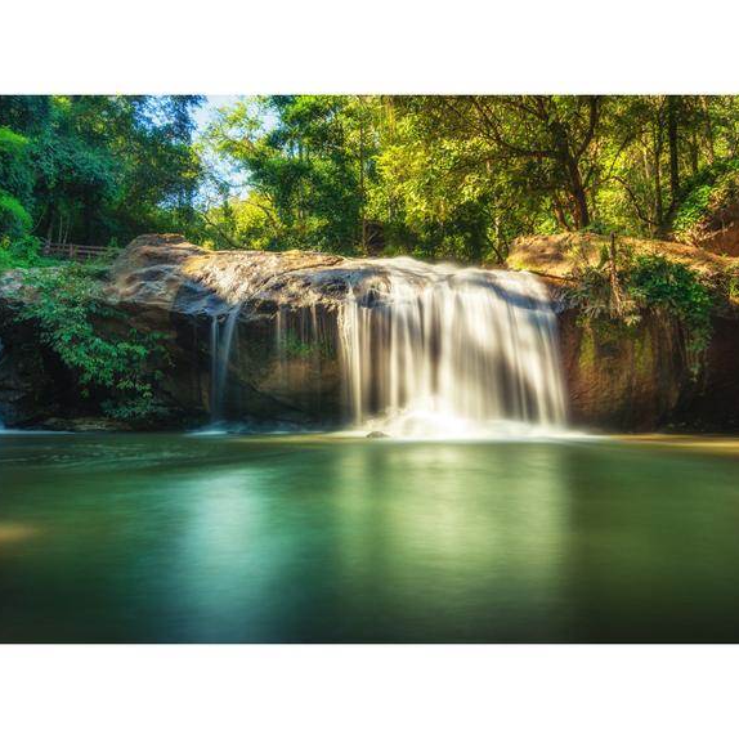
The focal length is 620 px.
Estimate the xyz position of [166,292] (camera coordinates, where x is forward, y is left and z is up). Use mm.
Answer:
(9429, 3108, 1174)

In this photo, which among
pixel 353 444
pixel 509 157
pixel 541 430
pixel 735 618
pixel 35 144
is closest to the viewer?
pixel 735 618

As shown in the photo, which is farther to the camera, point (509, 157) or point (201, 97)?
point (201, 97)

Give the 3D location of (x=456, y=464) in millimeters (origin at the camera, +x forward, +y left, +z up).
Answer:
(5524, -776, -845)

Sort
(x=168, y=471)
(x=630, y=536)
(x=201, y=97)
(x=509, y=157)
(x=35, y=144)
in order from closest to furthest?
1. (x=630, y=536)
2. (x=168, y=471)
3. (x=509, y=157)
4. (x=35, y=144)
5. (x=201, y=97)

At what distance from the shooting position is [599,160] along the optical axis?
1669cm

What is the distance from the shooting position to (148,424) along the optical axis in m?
9.62

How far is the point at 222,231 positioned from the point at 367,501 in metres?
22.7

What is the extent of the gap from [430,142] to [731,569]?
464 inches

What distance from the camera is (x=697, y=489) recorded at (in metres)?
4.29

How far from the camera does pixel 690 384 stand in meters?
8.88

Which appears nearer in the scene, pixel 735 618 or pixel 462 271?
pixel 735 618

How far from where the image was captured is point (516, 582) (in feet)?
7.34

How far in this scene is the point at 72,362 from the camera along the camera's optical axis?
9.08 meters

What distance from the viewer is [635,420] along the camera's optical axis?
29.2 ft

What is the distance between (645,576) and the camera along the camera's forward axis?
228 centimetres

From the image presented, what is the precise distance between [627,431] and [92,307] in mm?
8125

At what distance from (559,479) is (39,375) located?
27.5 feet

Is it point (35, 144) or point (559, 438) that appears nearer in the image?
point (559, 438)

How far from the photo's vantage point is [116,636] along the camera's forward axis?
1823mm

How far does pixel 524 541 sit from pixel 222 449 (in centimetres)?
447

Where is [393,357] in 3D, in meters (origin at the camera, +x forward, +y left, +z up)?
(8.93, -0.34, 0.18)

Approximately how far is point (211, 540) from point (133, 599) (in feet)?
2.80
